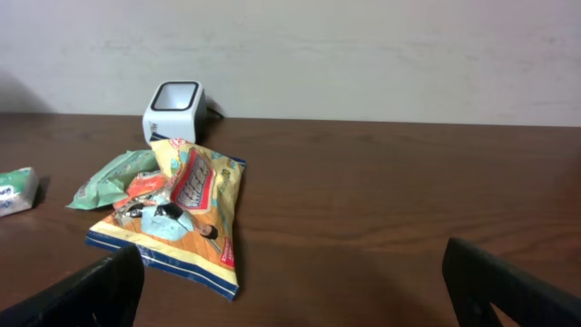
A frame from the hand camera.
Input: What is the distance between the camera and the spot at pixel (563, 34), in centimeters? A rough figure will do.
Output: Roughly 50 centimeters from the viewpoint.
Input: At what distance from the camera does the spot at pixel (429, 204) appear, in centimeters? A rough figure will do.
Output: Roughly 37 centimeters from the viewpoint.
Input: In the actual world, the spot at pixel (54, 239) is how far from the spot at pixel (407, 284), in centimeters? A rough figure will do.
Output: Best guess: 38 centimeters.
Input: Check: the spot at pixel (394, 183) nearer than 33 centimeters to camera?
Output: nope
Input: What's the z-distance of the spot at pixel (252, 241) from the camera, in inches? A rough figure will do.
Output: Somewhere near 13 inches.
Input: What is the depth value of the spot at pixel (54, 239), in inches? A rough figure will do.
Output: Roughly 13 inches.
